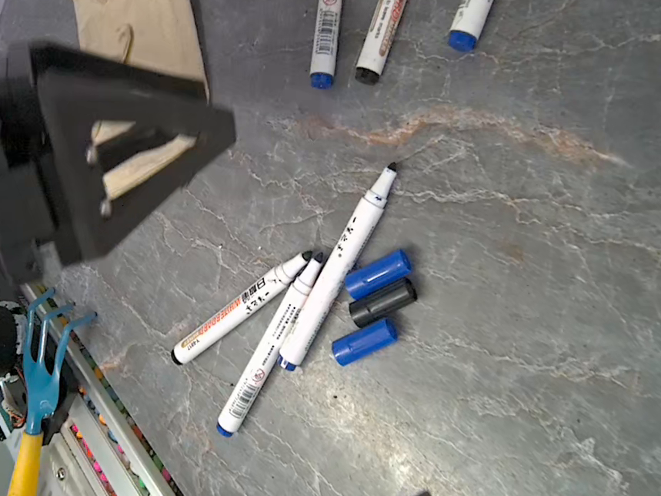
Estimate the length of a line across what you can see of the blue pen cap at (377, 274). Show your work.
Actual size ≈ 3.6 cm
Edges: (346, 290), (409, 259)
Apparent size = √((409 - 346)² + (290 - 259)²) = 70 px
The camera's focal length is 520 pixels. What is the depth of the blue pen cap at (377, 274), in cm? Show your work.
Depth = focal length × actual size / apparent size = 520 × 3.6 / 70 = 26.7 cm
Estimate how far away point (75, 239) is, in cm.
20.1
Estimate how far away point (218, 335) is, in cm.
33.8
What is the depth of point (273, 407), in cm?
31.7
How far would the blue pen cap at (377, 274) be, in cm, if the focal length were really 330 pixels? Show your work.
Depth = focal length × actual size / apparent size = 330 × 3.6 / 70 = 17.0 cm
